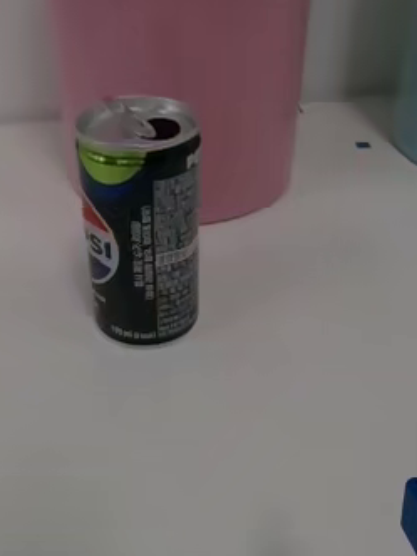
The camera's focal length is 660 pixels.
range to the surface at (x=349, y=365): 11.9 inches.
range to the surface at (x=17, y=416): 10.6 inches.
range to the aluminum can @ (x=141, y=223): 10.8 inches.
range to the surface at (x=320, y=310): 13.4 inches.
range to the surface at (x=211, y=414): 10.7 inches.
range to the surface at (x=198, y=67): 13.9 inches.
